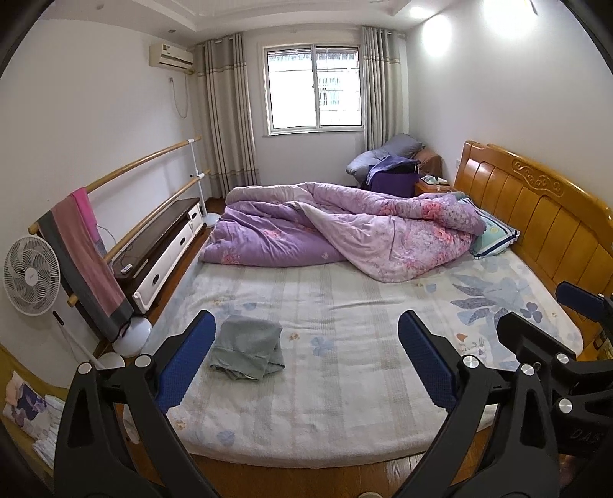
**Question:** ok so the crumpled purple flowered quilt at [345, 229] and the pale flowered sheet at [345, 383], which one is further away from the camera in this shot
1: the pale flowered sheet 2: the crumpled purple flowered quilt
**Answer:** 2: the crumpled purple flowered quilt

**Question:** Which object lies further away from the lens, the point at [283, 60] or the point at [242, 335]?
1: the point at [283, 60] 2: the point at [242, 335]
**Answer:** 1: the point at [283, 60]

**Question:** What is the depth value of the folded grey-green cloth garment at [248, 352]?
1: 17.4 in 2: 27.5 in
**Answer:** 2: 27.5 in

